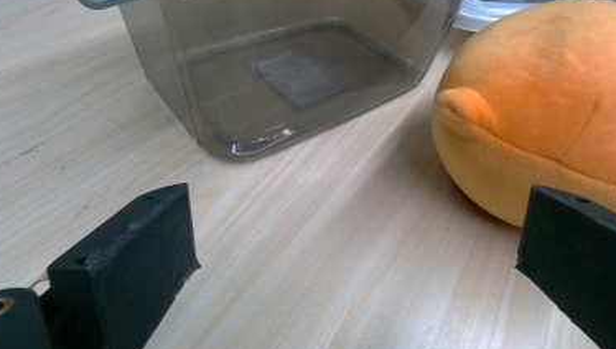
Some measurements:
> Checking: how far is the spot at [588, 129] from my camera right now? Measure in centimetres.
13.6
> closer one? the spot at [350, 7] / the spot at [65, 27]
spot at [350, 7]
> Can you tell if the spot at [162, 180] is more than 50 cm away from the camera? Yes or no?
No
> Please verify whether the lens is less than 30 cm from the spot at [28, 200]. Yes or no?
Yes
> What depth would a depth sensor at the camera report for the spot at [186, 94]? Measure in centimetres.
19.0
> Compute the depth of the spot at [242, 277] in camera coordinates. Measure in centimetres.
17.3
